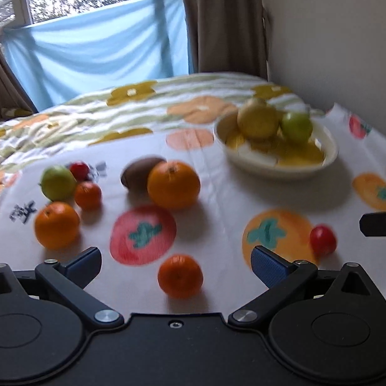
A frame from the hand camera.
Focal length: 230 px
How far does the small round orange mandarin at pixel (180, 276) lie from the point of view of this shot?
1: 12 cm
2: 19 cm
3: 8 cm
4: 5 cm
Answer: 2
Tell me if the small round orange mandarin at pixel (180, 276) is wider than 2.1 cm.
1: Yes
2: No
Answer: 1
